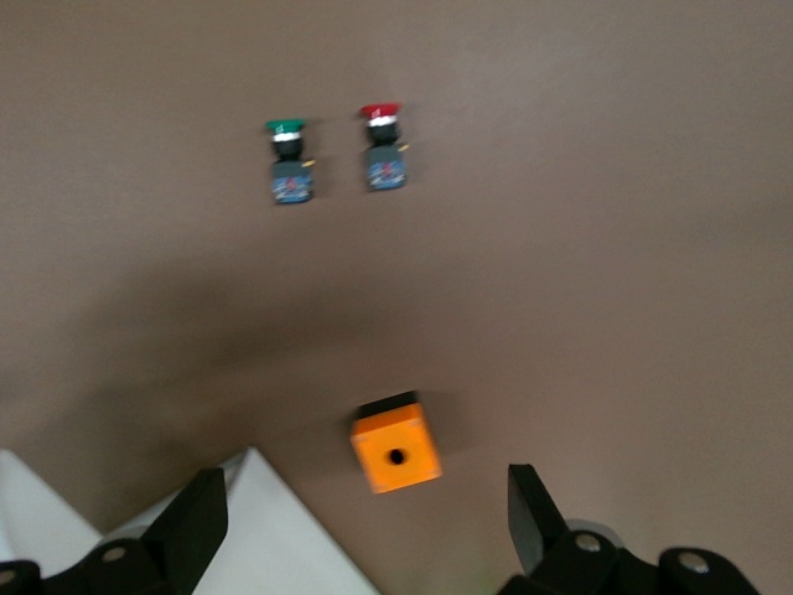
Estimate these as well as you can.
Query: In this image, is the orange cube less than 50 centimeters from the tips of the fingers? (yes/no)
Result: Yes
